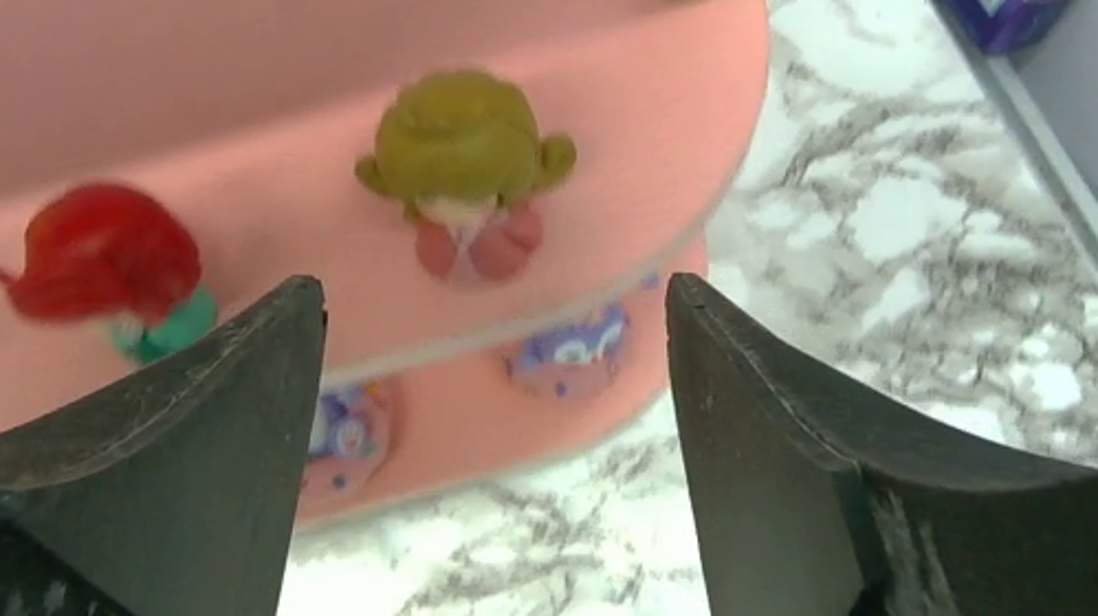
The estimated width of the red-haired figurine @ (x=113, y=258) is 2.7 cm.
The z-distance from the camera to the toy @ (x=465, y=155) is 17.9 cm.
